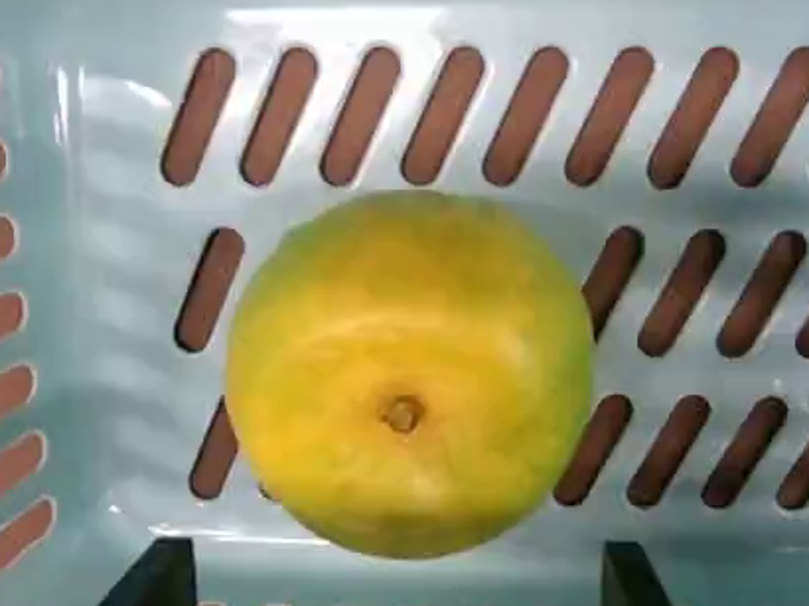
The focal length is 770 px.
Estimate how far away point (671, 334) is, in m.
0.214
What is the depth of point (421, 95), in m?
0.201
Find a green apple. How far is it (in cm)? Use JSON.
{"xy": [411, 374], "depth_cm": 14.6}
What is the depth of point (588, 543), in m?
0.227
